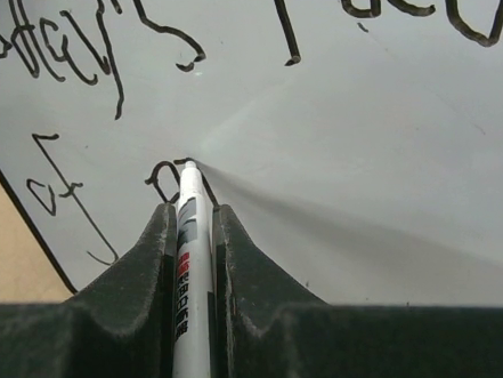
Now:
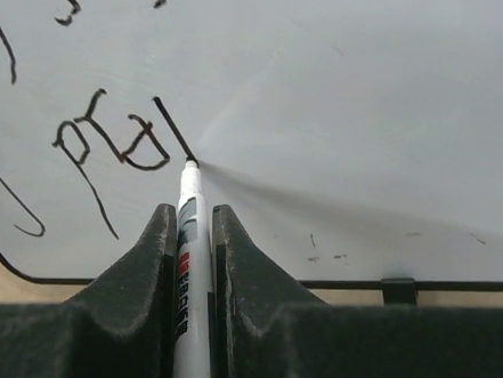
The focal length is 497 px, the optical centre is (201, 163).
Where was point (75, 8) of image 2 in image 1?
[200, 56]
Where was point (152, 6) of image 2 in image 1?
[283, 63]
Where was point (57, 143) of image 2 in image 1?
[150, 181]
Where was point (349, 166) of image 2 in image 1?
[466, 242]
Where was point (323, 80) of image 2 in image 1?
[456, 156]
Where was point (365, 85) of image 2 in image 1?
out of view
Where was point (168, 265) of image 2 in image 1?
on the gripper
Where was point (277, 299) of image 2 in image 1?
on the gripper
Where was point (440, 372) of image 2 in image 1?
on the gripper
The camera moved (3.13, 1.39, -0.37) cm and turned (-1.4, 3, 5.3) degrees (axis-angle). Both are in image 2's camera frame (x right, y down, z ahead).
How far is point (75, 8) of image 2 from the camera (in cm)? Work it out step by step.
Match in image 1: (200, 56)
Lens distortion: small
With the camera's turn undone = (200, 56) rotated by (1.4, -3, -5.3) degrees = (163, 45)
Parallax in x = 163 - 75 = 88 px
Pixels from centre = 163 - 201 = -38 px
Depth = (focal length · move right - pixels from centre · move ahead) / parallax = (497 · 3.13 - (-38) · (-0.37)) / 88 = (1555.61 - 14.06) / 88 = 1541.55 / 88 = 17.5 cm
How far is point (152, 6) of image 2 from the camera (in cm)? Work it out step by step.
Match in image 1: (283, 63)
Lens distortion: small
With the camera's turn undone = (283, 63) rotated by (1.4, -3, -5.3) degrees = (247, 45)
Parallax in x = 247 - 152 = 95 px
Pixels from centre = 247 - 201 = 46 px
Depth = (focal length · move right - pixels from centre · move ahead) / parallax = (497 · 3.13 - 46 · (-0.37)) / 95 = (1555.61 - (-17.02)) / 95 = 1572.63 / 95 = 16.6 cm
